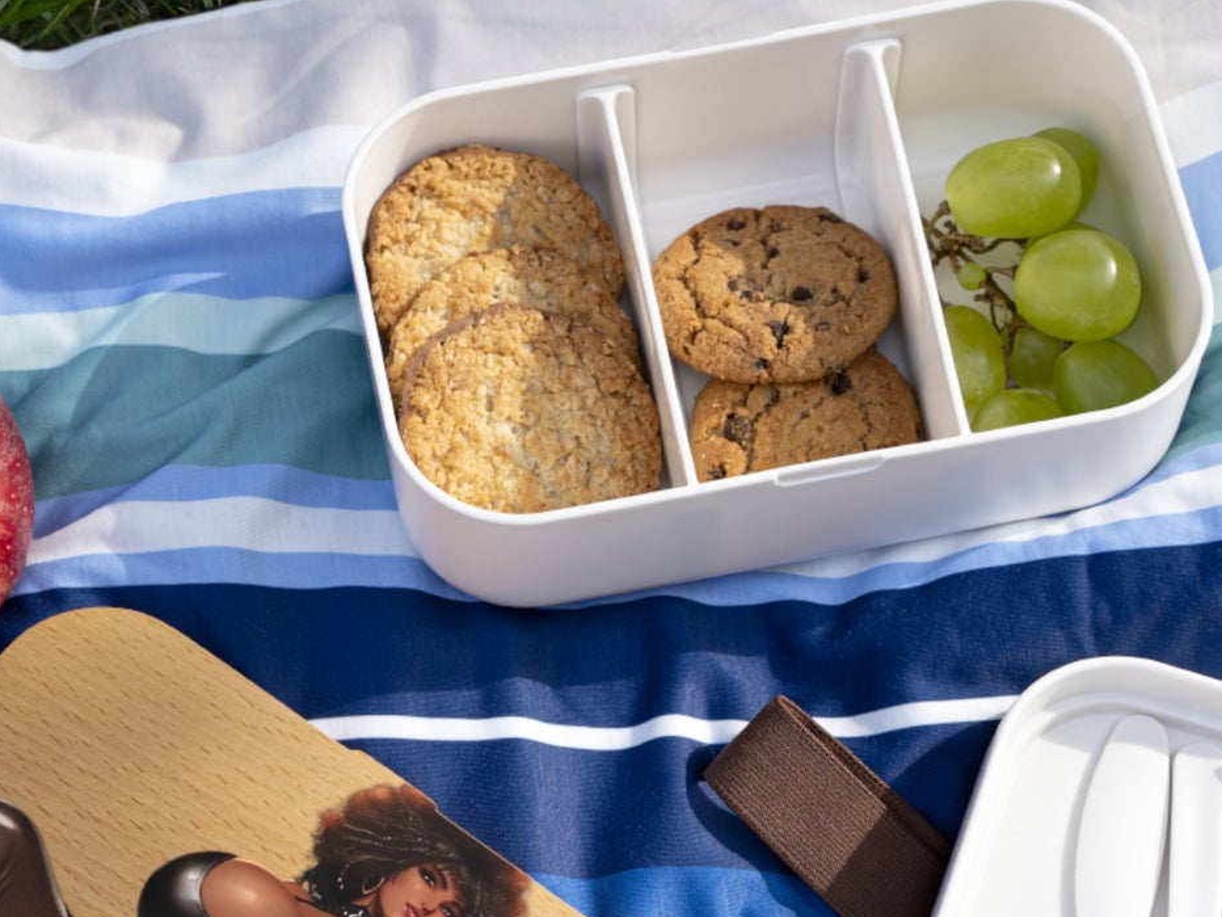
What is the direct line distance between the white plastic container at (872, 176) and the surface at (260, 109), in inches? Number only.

5.7

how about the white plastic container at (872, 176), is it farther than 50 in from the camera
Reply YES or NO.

NO.

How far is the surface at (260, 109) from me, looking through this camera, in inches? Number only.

26.7

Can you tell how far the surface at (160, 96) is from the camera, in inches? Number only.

26.8

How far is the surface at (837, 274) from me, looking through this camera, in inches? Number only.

24.6

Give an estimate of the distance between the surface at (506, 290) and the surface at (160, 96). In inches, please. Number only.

4.4

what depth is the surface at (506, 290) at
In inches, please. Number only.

24.7

